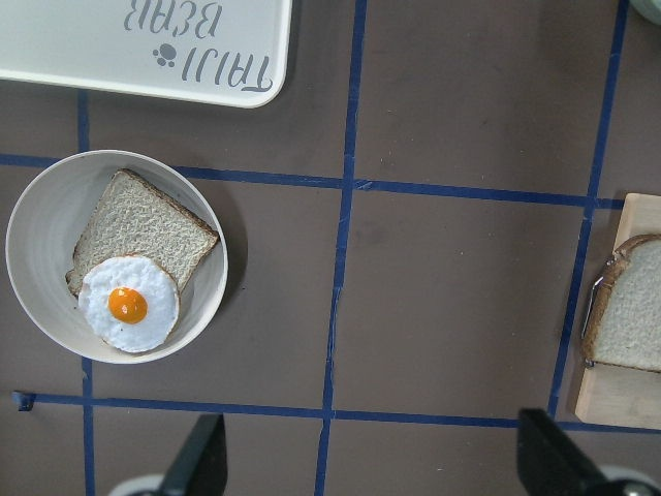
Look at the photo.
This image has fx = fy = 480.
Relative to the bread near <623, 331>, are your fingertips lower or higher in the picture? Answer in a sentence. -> In the picture, the fingertips appear lower than the bread near <623, 331>.
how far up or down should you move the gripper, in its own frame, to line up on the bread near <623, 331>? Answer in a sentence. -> For the arm to point straight at the bread near <623, 331>, its up/down shift in the end effector's frame is 2.2 inches down.
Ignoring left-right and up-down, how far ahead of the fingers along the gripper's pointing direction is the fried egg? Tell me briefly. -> About 10.8 inches, forward only.
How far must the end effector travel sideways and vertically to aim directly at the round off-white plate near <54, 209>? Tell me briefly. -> Just 10.6 inches to the left and 2.4 inches up.
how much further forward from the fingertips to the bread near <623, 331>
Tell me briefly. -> Approximately 11.7 inches.
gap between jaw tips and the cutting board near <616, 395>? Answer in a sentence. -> It measures 17.3 inches.
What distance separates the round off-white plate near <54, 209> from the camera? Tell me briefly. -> 17.3 inches or so.
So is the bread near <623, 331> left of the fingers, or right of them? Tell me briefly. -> Right for the bread near <623, 331>.
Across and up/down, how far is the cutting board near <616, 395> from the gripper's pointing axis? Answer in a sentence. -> To center the cutting board near <616, 395> on the tool axis, the gripper moves 10.9 inches to the right and 5.1 inches down.
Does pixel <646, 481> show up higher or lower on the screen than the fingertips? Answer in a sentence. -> In the frame, pixel <646, 481> appears lower than the fingertips.
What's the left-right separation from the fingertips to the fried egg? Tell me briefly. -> 7.8 inches to the left, approximately.
